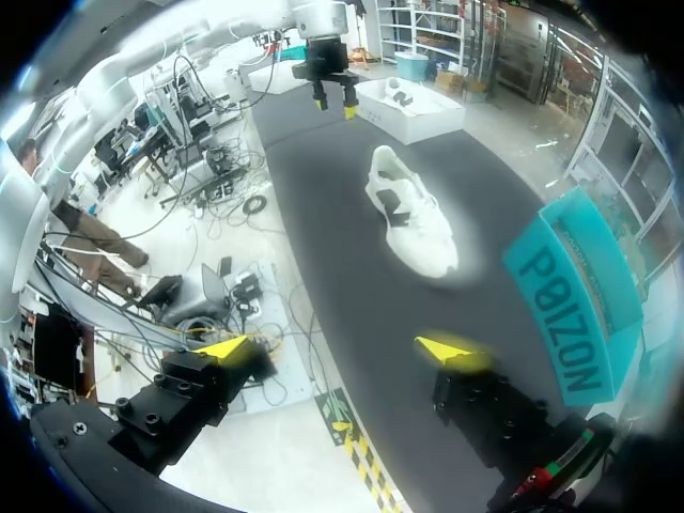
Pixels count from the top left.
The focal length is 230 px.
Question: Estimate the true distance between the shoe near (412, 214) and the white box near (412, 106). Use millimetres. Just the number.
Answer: 575

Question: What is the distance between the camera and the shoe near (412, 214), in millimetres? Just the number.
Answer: 377

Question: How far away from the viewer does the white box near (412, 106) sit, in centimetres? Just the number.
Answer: 65.8

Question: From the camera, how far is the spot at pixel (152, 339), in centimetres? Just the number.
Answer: 65.8

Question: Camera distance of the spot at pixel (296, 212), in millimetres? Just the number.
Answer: 522

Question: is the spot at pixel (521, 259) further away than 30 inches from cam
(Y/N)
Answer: N.

